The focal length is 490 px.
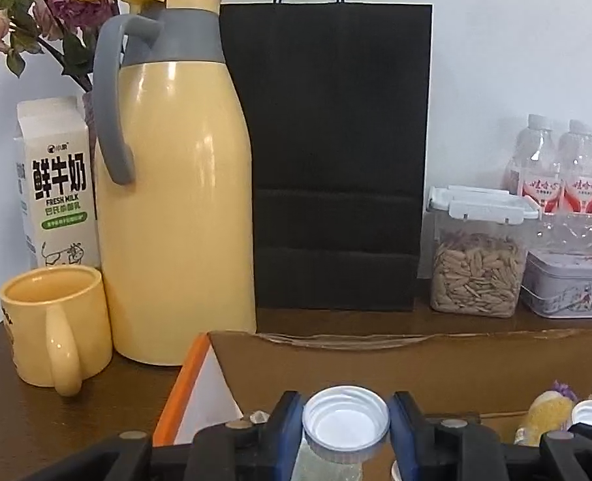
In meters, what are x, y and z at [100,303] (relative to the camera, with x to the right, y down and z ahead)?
(-0.166, 0.050, 0.386)

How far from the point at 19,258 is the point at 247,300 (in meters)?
0.450

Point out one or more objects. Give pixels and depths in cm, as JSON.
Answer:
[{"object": "yellow thermos", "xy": [171, 187], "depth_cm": 36.5}, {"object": "open cardboard box", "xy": [417, 357], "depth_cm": 30.8}, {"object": "white bottle cap", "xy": [346, 426], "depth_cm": 13.1}]

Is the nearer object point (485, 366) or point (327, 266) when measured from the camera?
point (485, 366)

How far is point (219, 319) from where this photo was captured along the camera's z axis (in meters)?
0.408

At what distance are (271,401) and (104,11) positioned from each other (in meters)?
0.377

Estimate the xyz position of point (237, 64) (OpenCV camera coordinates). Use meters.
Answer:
(-0.064, -0.185, 0.489)

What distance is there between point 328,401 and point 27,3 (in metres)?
0.558

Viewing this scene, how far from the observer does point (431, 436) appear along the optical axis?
102 millimetres

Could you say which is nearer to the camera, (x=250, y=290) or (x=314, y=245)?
(x=250, y=290)

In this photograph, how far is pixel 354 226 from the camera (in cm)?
50.8

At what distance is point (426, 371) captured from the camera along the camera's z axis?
0.311m

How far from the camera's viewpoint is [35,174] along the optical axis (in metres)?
0.439

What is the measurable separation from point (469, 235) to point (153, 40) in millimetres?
355

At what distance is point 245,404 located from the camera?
0.320 metres

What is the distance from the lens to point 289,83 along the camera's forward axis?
1.596 ft

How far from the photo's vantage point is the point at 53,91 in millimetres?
603
